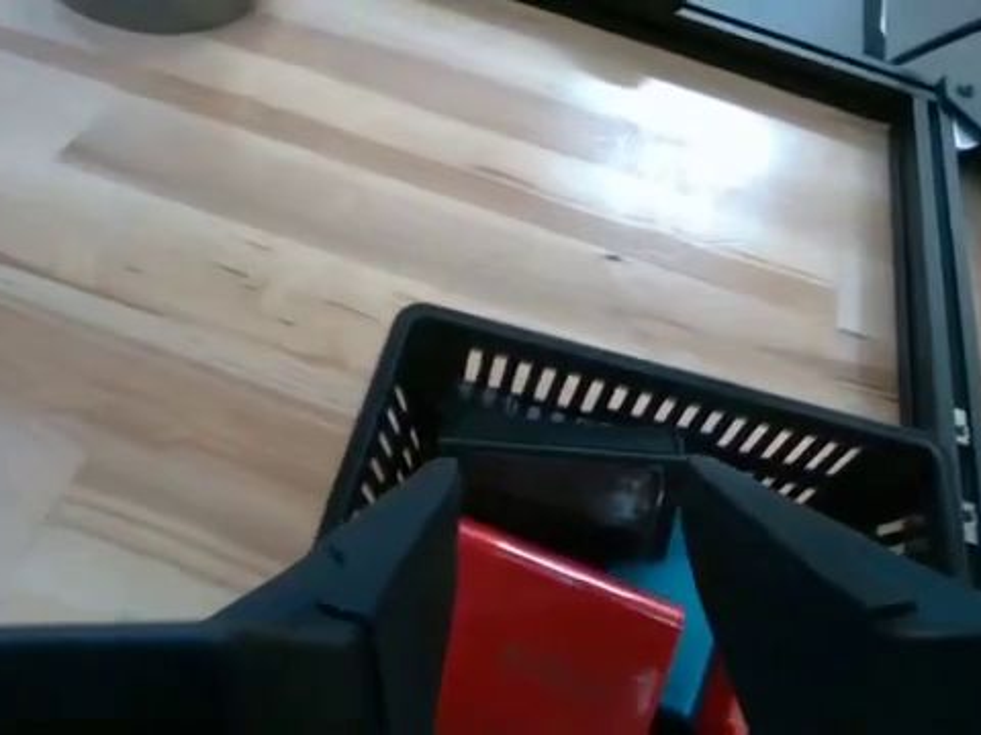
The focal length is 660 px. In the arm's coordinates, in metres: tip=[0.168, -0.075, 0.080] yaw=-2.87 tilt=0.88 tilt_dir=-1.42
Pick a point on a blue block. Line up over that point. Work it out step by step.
Blue block: at (663, 578)
Spot straight below the gripper: (540, 545)
Offset right in the image: about 0.035 m
Offset up in the image: about -0.002 m
Image right, in the arm's axes = (cos(yaw), sin(yaw)) = (cos(-2.87), sin(-2.87)) = (-0.963, -0.268)
Image up, in the arm's axes = (-sin(yaw), cos(yaw)) = (0.268, -0.963)
Move = offset right * image right + offset up * image up = 0.035 * (-0.963, -0.268) + (-0.002) * (0.268, -0.963) = (-0.034, -0.007) m
Goal = tip + move = (0.168, -0.075) + (-0.034, -0.007) = (0.134, -0.082) m
Length of the move = sqrt((-0.034)^2 + (-0.007)^2) = 0.035 m
Already lined up (within 0.02 m)? 0.035 >= 0.02, so no
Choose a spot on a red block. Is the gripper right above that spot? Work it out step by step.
Red block: at (563, 640)
Spot straight below the gripper: (540, 545)
Offset right in the image: about 0.005 m
Offset up in the image: about -0.020 m
Image right, in the arm's axes = (cos(yaw), sin(yaw)) = (cos(-2.87), sin(-2.87)) = (-0.963, -0.268)
Image up, in the arm's axes = (-sin(yaw), cos(yaw)) = (0.268, -0.963)
Move = offset right * image right + offset up * image up = 0.005 * (-0.963, -0.268) + (-0.020) * (0.268, -0.963) = (-0.010, 0.018) m
Goal = tip + move = (0.168, -0.075) + (-0.010, 0.018) = (0.158, -0.057) m
Length of the move = sqrt((-0.010)^2 + 0.018^2) = 0.021 m
Lined up (within 0.02 m)? 0.021 >= 0.02, so no
